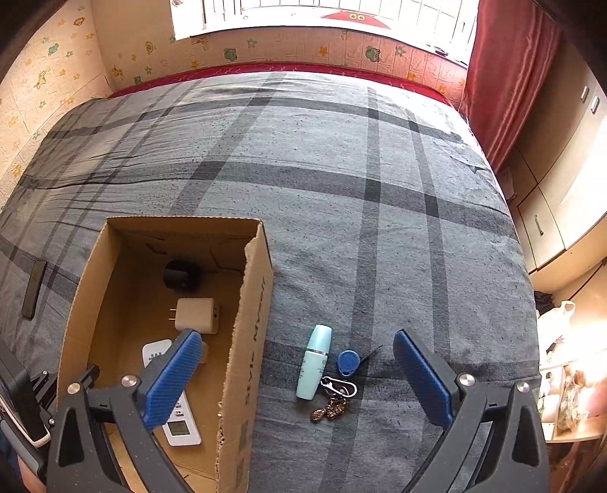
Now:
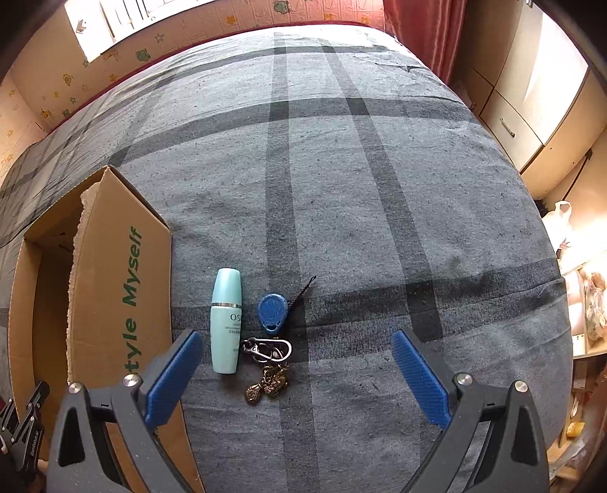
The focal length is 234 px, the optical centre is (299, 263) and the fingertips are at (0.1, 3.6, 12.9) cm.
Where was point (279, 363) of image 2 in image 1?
[345, 398]
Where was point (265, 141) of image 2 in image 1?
[360, 220]
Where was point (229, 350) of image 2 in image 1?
[313, 384]
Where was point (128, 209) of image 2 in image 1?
[263, 261]
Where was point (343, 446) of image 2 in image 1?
[367, 459]
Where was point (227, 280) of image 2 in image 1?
[323, 335]
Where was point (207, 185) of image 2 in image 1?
[310, 245]
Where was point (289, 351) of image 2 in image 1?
[354, 391]
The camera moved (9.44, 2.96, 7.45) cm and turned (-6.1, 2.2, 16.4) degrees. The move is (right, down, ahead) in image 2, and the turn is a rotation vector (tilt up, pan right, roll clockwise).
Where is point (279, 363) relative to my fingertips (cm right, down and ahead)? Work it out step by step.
Match in image 1: (345, 398)
Lens distortion: too large to triangulate
Estimated depth ≈ 16.5 cm
Right of the camera ≈ -1.5 cm
Down from the camera ≈ 7.6 cm
From the fingertips = (right, down, depth) - fingertips = (-1.5, 7.6, 16.5) - (0.1, 3.6, 12.9) = (-1.6, 4.0, 3.6) cm
Between the fingers? no
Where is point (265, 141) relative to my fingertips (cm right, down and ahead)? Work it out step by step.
Match in image 1: (360, 220)
Lens distortion: too large to triangulate
Estimated depth ≈ 26.2 cm
Right of the camera ≈ -4.2 cm
Down from the camera ≈ -15.2 cm
From the fingertips = (right, down, depth) - fingertips = (-4.2, -15.2, 26.2) - (0.1, 3.6, 12.9) = (-4.3, -18.8, 13.3) cm
Between the fingers? no
